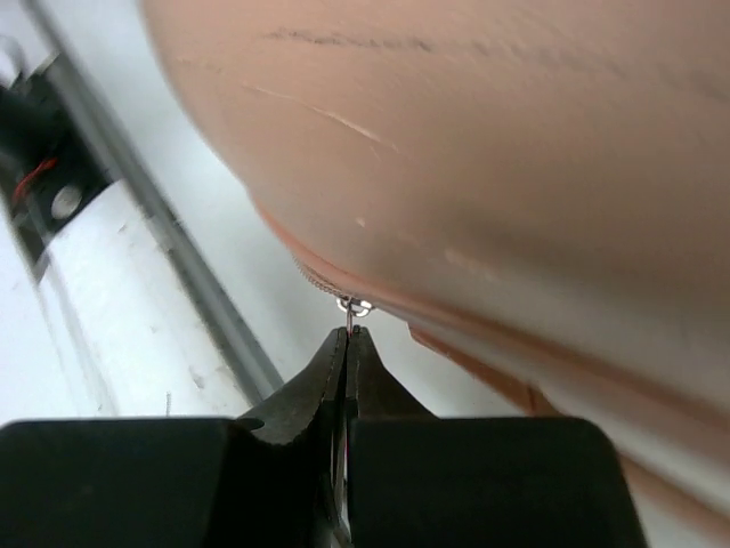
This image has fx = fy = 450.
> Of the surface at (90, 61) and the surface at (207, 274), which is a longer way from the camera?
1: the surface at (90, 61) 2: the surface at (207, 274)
1
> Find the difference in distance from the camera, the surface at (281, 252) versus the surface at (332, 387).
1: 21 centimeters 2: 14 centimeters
1
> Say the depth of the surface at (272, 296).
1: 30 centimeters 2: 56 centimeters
1
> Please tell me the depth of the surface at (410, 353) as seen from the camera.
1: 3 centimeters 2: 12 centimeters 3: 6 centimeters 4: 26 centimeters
4
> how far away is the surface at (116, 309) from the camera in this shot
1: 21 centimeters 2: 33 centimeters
2
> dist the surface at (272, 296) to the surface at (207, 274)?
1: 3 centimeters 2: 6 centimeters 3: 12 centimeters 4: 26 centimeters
2
